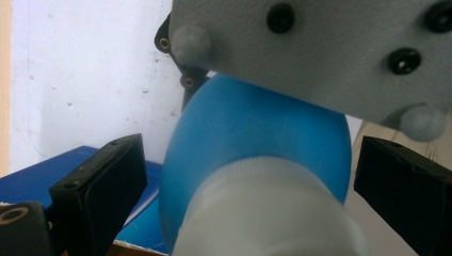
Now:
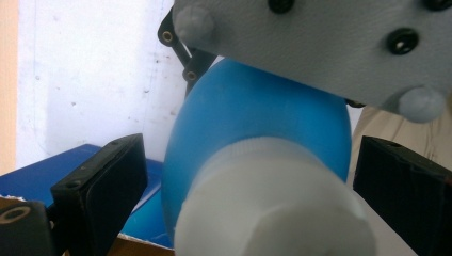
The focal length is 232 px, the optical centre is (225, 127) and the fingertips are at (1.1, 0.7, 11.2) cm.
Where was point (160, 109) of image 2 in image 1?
[160, 110]
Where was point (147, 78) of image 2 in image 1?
[146, 78]
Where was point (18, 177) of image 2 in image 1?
[14, 182]
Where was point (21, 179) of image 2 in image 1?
[18, 184]
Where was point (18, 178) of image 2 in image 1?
[14, 183]
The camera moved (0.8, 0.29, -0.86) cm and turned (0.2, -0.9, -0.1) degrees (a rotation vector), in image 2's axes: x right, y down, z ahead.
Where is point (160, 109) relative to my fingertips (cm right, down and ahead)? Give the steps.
Same point in image 1: (160, 110)
Lens distortion: small
Without the rotation = (160, 110) rotated by (-0.2, 0.9, 0.1) degrees = (164, 111)
Shift in x = 164 - 160 = 4 px, too small to triangulate
Depth ≈ 34.2 cm
Right of the camera = (x - centre x) * depth / focal length = (160 - 225) * 34.2 / 232 = -9.6 cm
Down from the camera = (y - centre y) * depth / focal length = (109 - 127) * 34.2 / 232 = -2.7 cm
From the fingertips = (right, down, depth) - fingertips = (-9.6, -2.7, 34.2) - (1.1, 0.7, 11.2) = (-10.7, -3.4, 23.0) cm
Would the fingertips close on that exact spot? no
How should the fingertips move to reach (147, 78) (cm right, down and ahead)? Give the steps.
Same point in image 1: (146, 78)
Lens distortion: small
Without the rotation = (146, 78) rotated by (-0.2, 0.9, 0.1) degrees = (150, 79)
Shift in x = 150 - 147 = 3 px, too small to triangulate
Depth ≈ 33.4 cm
Right of the camera = (x - centre x) * depth / focal length = (147 - 225) * 33.4 / 232 = -11.2 cm
Down from the camera = (y - centre y) * depth / focal length = (78 - 127) * 33.4 / 232 = -7.1 cm
From the fingertips = (right, down, depth) - fingertips = (-11.2, -7.1, 33.4) - (1.1, 0.7, 11.2) = (-12.3, -7.8, 22.2) cm
Would the fingertips close on that exact spot? no
